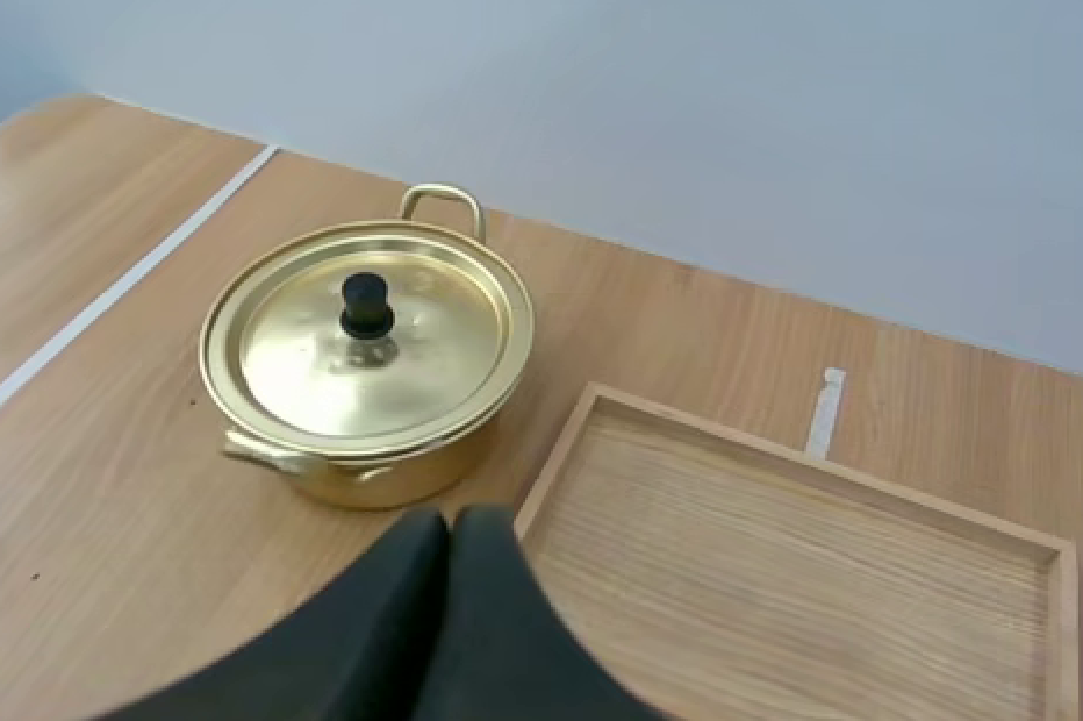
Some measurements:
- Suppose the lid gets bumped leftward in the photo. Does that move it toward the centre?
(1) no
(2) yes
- 1
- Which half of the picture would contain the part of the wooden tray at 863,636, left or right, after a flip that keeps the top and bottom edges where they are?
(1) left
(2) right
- 1
